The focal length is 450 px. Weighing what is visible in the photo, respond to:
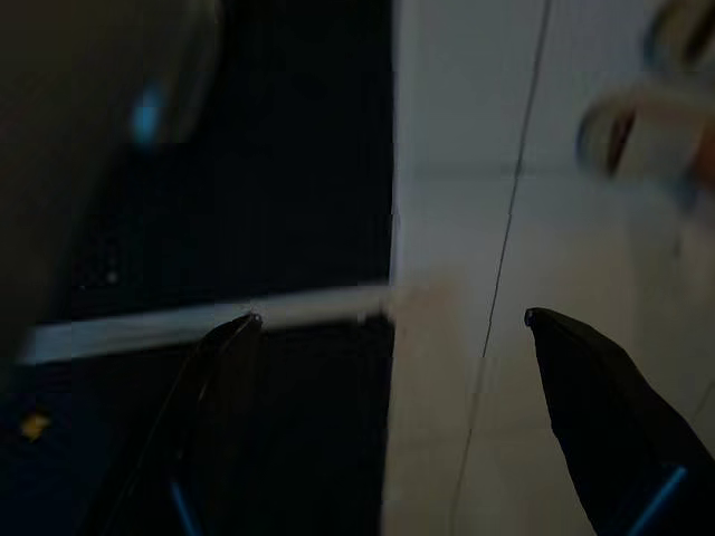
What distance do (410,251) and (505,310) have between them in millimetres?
196

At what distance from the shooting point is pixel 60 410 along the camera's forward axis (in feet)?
2.15

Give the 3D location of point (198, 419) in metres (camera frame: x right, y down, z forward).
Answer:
(-0.025, 0.025, 0.072)

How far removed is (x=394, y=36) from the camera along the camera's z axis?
51.0 cm

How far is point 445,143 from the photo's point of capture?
57.7 centimetres

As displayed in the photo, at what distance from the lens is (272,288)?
2.042 feet

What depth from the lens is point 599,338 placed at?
3.56 inches

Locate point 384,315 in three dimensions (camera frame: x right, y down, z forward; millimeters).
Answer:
(40, 79, 673)

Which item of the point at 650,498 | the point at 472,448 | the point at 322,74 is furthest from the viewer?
the point at 472,448

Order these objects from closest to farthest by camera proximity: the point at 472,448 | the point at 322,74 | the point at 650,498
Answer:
1. the point at 650,498
2. the point at 322,74
3. the point at 472,448

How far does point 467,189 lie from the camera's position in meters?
0.61

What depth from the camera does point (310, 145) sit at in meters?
0.54

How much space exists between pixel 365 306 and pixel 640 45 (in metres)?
0.48

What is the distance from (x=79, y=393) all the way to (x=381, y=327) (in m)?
0.45

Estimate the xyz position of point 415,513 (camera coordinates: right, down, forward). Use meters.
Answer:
(0.108, 0.472, 0.848)

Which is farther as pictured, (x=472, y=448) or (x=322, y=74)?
(x=472, y=448)

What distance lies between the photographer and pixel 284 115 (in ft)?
1.72

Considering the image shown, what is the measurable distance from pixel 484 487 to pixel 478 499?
0.095 ft

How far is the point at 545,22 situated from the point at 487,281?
34.7 centimetres

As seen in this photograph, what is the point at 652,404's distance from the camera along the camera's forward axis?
7.4 cm

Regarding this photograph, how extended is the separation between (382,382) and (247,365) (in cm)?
65.4

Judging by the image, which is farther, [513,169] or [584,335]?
[513,169]
